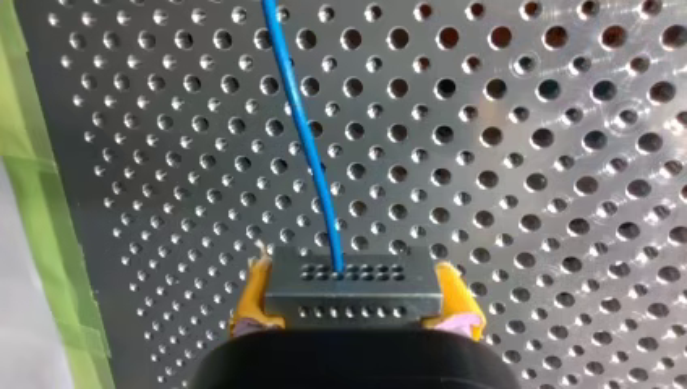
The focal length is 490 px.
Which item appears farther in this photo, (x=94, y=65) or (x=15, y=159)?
(x=15, y=159)

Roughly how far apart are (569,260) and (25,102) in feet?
0.97

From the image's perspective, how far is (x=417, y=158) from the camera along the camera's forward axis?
22.5 centimetres

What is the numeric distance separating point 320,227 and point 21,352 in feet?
0.99

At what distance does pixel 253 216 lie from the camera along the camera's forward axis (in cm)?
26.3

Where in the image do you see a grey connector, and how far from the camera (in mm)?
[357, 281], 113 mm

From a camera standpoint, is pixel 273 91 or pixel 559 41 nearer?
pixel 559 41

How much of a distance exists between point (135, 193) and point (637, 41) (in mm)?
253

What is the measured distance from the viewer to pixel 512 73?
196mm

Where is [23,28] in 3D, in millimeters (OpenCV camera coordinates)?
(-164, -91, 248)

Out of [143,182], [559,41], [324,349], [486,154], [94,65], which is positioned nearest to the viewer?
[324,349]

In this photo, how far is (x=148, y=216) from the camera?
28.3 centimetres

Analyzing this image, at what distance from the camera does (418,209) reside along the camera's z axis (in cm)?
23.5

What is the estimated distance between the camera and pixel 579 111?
197mm

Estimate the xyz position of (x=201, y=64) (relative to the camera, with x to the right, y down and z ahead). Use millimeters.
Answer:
(-68, -68, 231)

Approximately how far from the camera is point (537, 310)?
0.25 m

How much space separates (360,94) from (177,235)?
0.14m

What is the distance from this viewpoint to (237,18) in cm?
21.6
